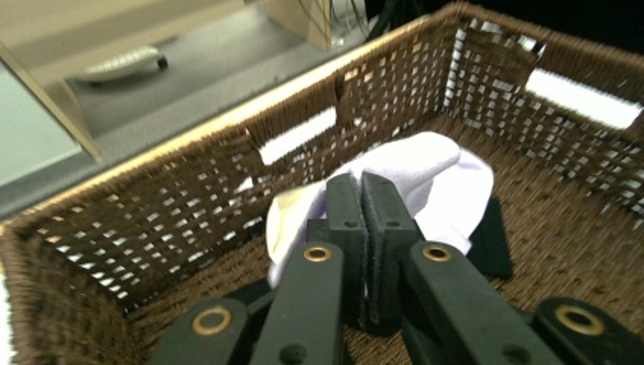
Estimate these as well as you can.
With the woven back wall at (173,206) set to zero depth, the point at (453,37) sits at 0.084 m.
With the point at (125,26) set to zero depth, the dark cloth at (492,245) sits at -0.892 m.
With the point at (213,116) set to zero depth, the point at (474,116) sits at -1.096 m.
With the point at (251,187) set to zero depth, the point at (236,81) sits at 1.341 m.
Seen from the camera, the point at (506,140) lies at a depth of 0.334 m.
